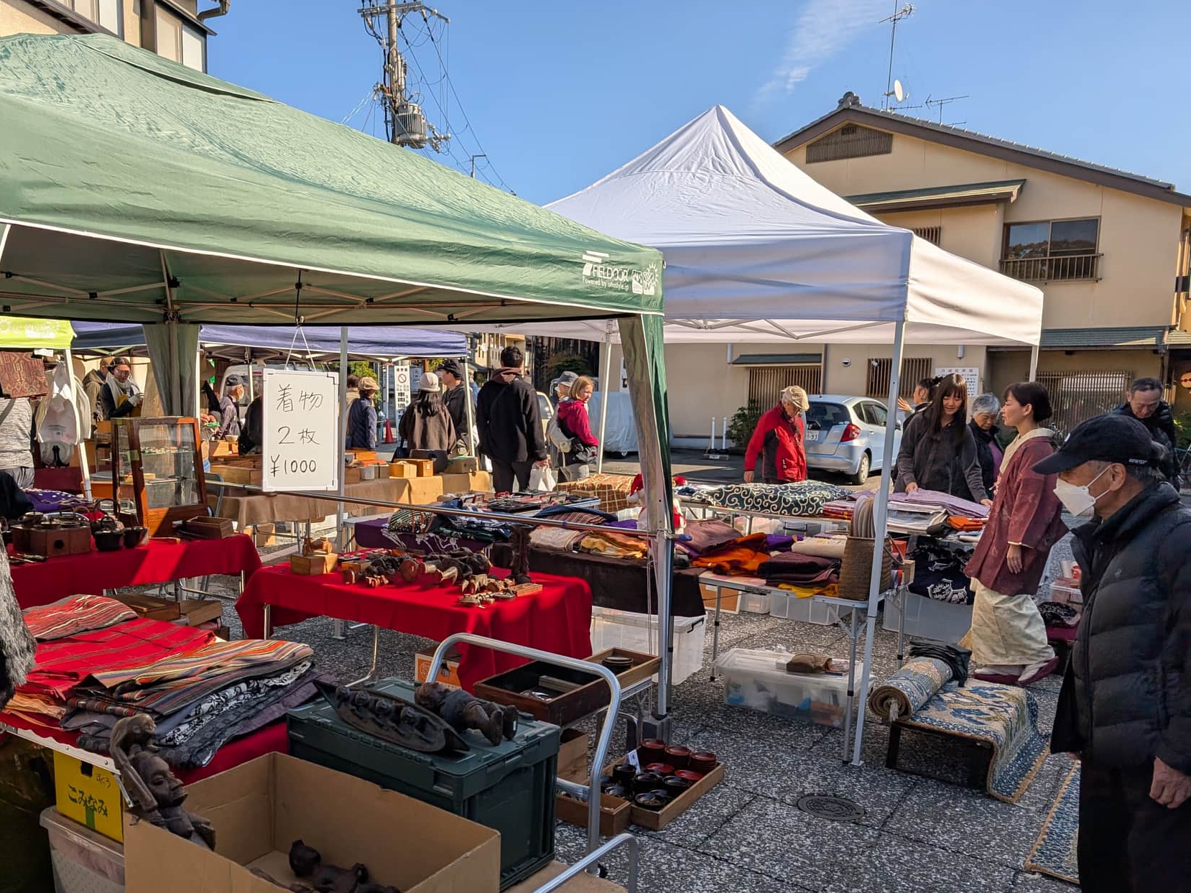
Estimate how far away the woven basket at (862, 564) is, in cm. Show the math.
Opposite edges: (864, 538), (864, 601)
True size: about 31.2 cm
Size in the image = 601 - 538 = 63 px
Focal length: about 930 px
Depth = focal length * true size / size in the image = 930 * 31.2 / 63 = 460.6 cm
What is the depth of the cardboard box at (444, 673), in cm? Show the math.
Opposite edges: (414, 668), (458, 668)
True size: about 20.8 cm
Size in the image = 458 - 414 = 44 px
Depth = focal length * true size / size in the image = 930 * 20.8 / 44 = 439.6 cm
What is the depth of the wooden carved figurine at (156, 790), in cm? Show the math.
Opposite edges: (137, 713), (211, 850)
True size: about 34.2 cm
Size in the image = sqrt((211 - 137)^2 + (850 - 713)^2) = 156 px
Depth = focal length * true size / size in the image = 930 * 34.2 / 156 = 203.9 cm
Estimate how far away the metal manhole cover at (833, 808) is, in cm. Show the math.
Opposite edges: (796, 799), (863, 817)
True size: about 31.1 cm
Size in the image = sqrt((863 - 796)^2 + (817 - 799)^2) = 69 px
Depth = focal length * true size / size in the image = 930 * 31.1 / 69 = 419.2 cm
